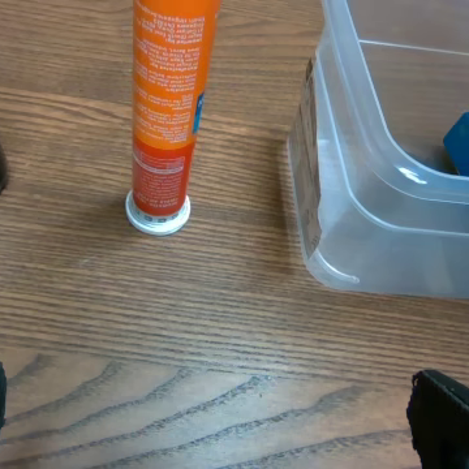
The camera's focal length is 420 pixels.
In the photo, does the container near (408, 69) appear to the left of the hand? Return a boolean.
False
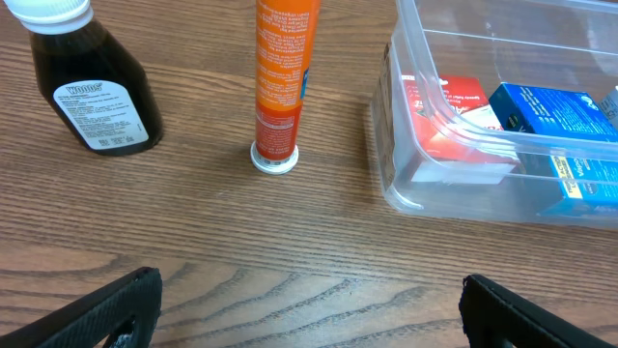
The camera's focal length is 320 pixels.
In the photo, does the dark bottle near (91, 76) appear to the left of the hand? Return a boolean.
True
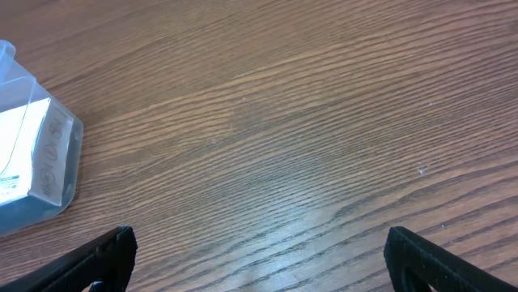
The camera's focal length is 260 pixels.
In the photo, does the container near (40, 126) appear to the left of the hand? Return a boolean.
True
